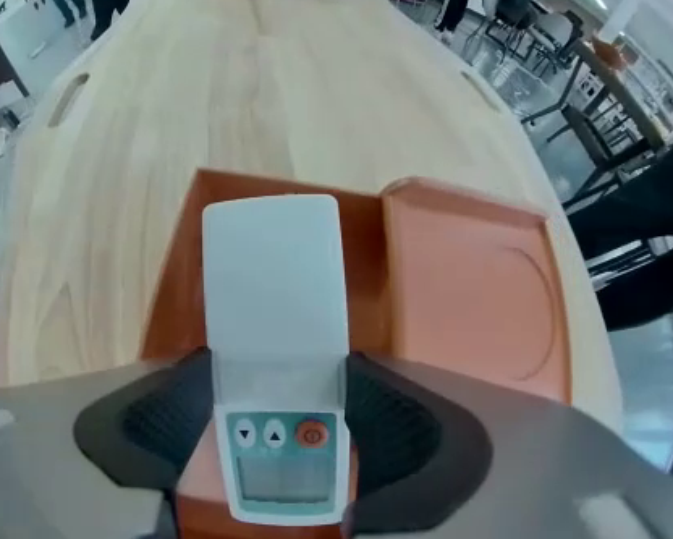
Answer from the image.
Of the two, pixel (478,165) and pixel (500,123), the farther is pixel (500,123).
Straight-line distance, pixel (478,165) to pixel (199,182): 31 centimetres.
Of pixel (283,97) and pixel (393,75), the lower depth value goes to pixel (283,97).
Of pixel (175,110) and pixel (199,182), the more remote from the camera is pixel (175,110).
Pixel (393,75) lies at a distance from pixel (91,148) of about 40 centimetres.
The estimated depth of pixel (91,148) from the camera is 14 centimetres.
